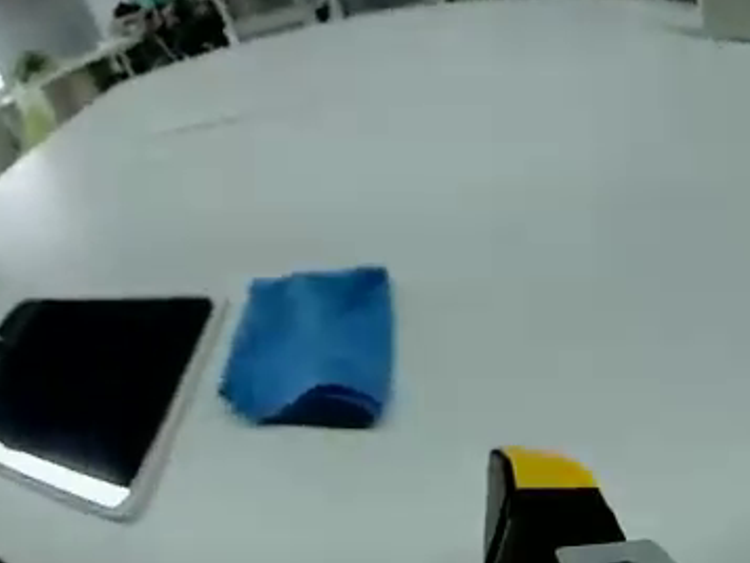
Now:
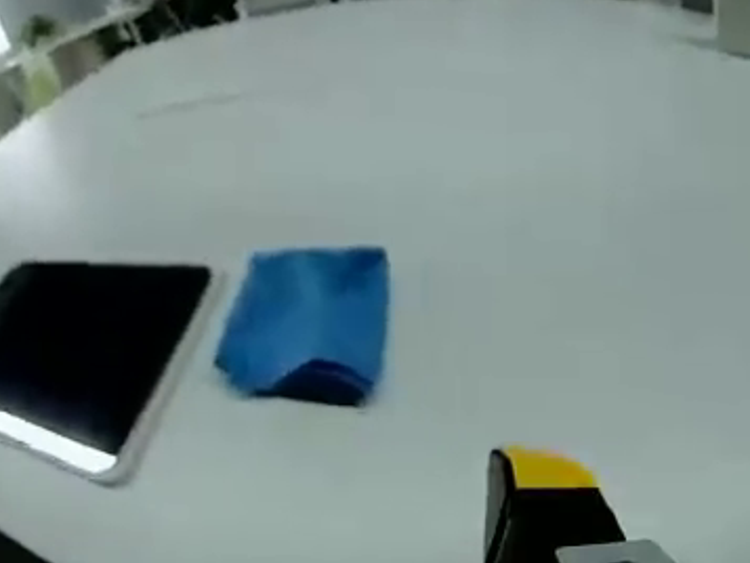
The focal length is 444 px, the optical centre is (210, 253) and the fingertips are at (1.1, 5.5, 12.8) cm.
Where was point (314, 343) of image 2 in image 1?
[319, 367]
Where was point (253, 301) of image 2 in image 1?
[255, 328]
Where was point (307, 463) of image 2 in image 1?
[317, 487]
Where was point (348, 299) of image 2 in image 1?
[353, 320]
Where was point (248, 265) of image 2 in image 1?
[249, 293]
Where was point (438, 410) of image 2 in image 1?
[446, 427]
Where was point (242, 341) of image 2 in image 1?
[247, 369]
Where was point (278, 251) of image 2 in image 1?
[279, 276]
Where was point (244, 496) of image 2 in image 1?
[255, 524]
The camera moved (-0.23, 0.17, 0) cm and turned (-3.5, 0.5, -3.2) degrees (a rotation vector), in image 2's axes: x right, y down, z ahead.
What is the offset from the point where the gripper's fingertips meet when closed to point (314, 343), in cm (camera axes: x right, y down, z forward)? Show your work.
Same point in image 1: (319, 367)
Lens distortion: small
With the camera's turn undone = (319, 367) rotated by (3.5, -0.5, 3.2) degrees = (308, 344)
Shift in x = 308 − 314 = -6 px, too small to triangulate
Depth ≈ 20.7 cm
Right of the camera ≈ 5.0 cm
Down from the camera ≈ 4.3 cm
Offset = (right, down, depth) − fingertips = (5.0, 4.3, 20.7) − (1.1, 5.5, 12.8) = (3.9, -1.2, 7.9) cm
Between the fingers? no
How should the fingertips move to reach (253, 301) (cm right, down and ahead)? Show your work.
Same point in image 1: (255, 328)
Lens distortion: small
With the camera's turn undone = (255, 328) rotated by (3.5, -0.5, 3.2) degrees = (247, 303)
Shift in x = 247 − 253 = -6 px, too small to triangulate
Depth ≈ 26.7 cm
Right of the camera = (x − centre x) × depth / focal length = (253 − 210) × 26.7 / 444 = 2.6 cm
Down from the camera = (y − centre y) × depth / focal length = (301 − 253) × 26.7 / 444 = 2.9 cm
Offset = (right, down, depth) − fingertips = (2.6, 2.9, 26.7) − (1.1, 5.5, 12.8) = (1.5, -2.6, 13.9) cm
Between the fingers? no
